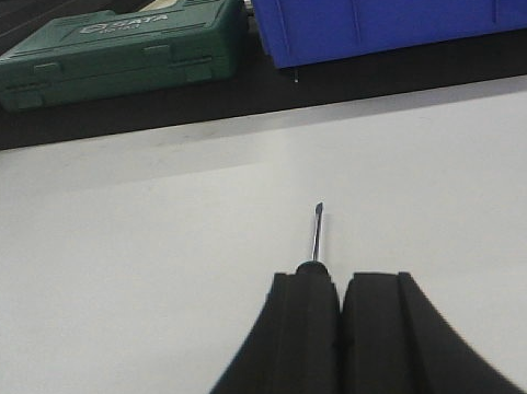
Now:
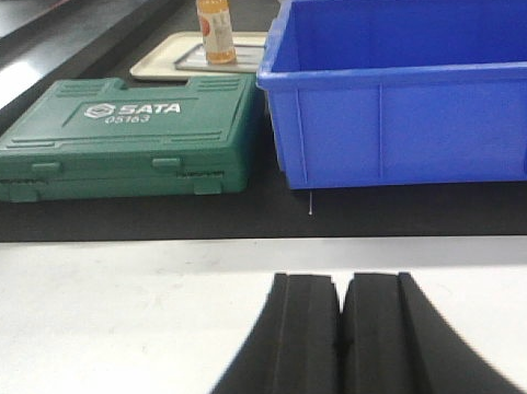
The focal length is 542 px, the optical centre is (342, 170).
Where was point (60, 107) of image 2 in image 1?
[58, 31]
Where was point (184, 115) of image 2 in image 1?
[171, 19]
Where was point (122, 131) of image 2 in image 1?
[114, 35]
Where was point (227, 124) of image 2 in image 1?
[211, 17]
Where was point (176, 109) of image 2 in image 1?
[164, 18]
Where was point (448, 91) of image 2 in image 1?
out of view
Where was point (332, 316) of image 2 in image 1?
on the gripper
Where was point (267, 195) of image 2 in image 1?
[256, 78]
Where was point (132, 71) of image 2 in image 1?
hidden
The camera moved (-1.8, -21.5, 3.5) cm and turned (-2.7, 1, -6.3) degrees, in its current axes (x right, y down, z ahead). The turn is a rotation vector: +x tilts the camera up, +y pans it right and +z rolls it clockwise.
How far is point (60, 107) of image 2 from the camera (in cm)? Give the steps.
In image 1: (58, 31)
Lens distortion: small
Without the rotation = (58, 31) rotated by (2.7, -1, 6.3) degrees = (60, -30)
Shift in y = -30 − 107 = -137 px
Pixels from centre = -30 − 170 = -200 px
Depth = (focal length × move down − pixels from centre × move ahead) ÷ shift = (542 × (-21.5) − (-200) × 3.5) ÷ (-137) = (-11653 − (-700)) ÷ (-137) = -10953 ÷ (-137) = 79.9 cm
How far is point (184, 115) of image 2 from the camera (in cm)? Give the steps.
In image 1: (171, 19)
Lens distortion: small
Without the rotation = (171, 19) rotated by (2.7, -1, 6.3) degrees = (177, -29)
Shift in y = -29 − 115 = -144 px
Pixels from centre = -29 − 170 = -199 px
Depth = (focal length × move down − pixels from centre × move ahead) ÷ shift = (542 × (-21.5) − (-199) × 3.5) ÷ (-144) = (-11653 − (-696.5)) ÷ (-144) = -10956.5 ÷ (-144) = 76.1 cm
